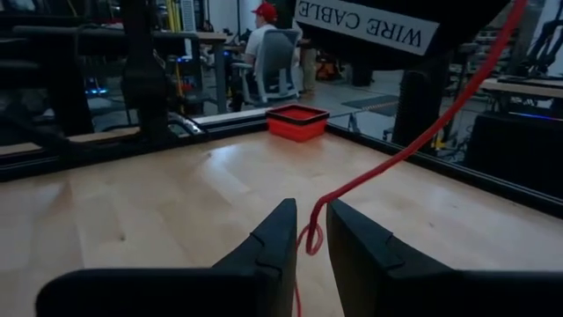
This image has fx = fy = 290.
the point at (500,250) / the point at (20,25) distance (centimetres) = 110.5
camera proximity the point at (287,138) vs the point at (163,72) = point at (163,72)
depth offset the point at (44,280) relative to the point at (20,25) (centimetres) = -47.0
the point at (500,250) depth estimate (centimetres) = 31.9
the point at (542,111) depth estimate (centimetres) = 196.0
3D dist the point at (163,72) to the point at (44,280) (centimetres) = 35.4
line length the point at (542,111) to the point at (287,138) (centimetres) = 224.0
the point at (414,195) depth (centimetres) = 43.0
